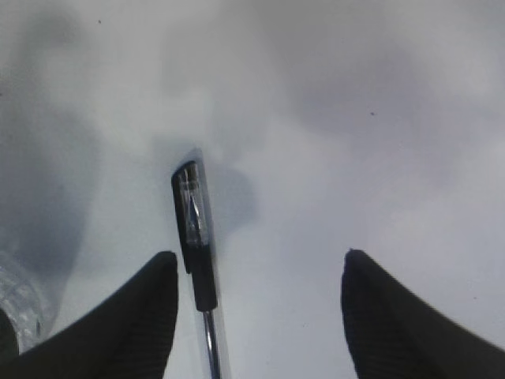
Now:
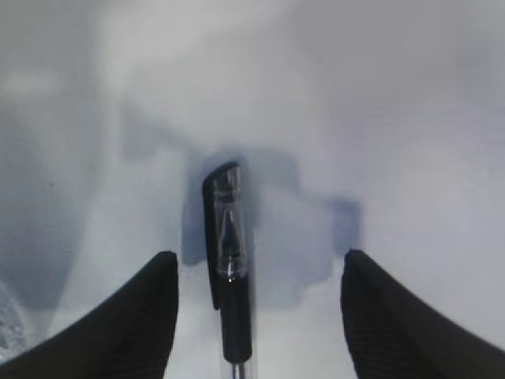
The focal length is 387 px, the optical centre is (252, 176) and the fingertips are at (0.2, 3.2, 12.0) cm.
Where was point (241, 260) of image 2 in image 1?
[203, 232]
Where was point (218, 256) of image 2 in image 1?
[186, 230]
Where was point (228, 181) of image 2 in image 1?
[189, 173]
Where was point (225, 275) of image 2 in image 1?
[192, 244]
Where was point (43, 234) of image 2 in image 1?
[54, 227]
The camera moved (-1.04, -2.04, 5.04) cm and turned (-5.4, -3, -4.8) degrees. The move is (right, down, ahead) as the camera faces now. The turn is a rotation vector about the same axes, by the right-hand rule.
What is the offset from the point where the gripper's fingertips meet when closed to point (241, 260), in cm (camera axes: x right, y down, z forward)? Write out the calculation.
Same point in image 1: (203, 232)
Lens distortion: small
With the camera's turn undone = (203, 232) rotated by (5.4, 3, 4.8) degrees = (221, 192)
Disparity in y = 192 - 260 = -68 px
Pixels from centre = 192 - 176 = 16 px
Depth = (focal length * move down - pixels from centre * move ahead) / disparity = (387 * (-2.04) - 16 * 5.04) / (-68) = (-789.48 - 80.64) / (-68) = -870.12 / (-68) = 12.8 cm
Right of the camera = (x - centre x) * depth / focal length = (241 - 252) * 12.8 / 387 = -0.4 cm
Down from the camera = (y - centre y) * depth / focal length = (260 - 176) * 12.8 / 387 = 2.8 cm
From the fingertips = (right, down, depth) - fingertips = (-0.4, 2.8, 12.8) - (0.2, 3.2, 12.0) = (-0.6, -0.4, 0.8) cm
Between the fingers? maybe
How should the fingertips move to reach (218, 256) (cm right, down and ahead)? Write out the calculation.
Same point in image 1: (186, 230)
Lens distortion: small
With the camera's turn undone = (186, 230) rotated by (5.4, 3, 4.8) degrees = (204, 188)
Disparity in y = 188 - 256 = -68 px
Pixels from centre = 188 - 176 = 12 px
Depth = (focal length * move down - pixels from centre * move ahead) / disparity = (387 * (-2.04) - 12 * 5.04) / (-68) = (-789.48 - 60.48) / (-68) = -849.96 / (-68) = 12.5 cm
Right of the camera = (x - centre x) * depth / focal length = (218 - 252) * 12.5 / 387 = -1.1 cm
Down from the camera = (y - centre y) * depth / focal length = (256 - 176) * 12.5 / 387 = 2.6 cm
From the fingertips = (right, down, depth) - fingertips = (-1.1, 2.6, 12.5) - (0.2, 3.2, 12.0) = (-1.3, -0.6, 0.5) cm
Between the fingers? maybe
